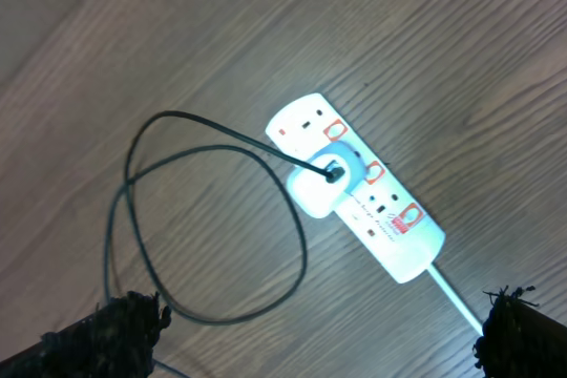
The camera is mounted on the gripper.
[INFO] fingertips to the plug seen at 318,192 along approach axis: 20.1 centimeters
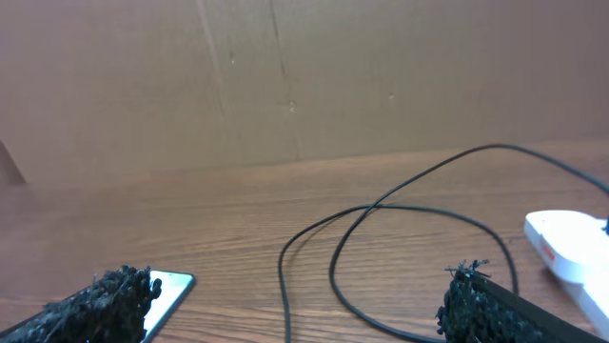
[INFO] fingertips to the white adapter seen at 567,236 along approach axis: 14.7 centimeters
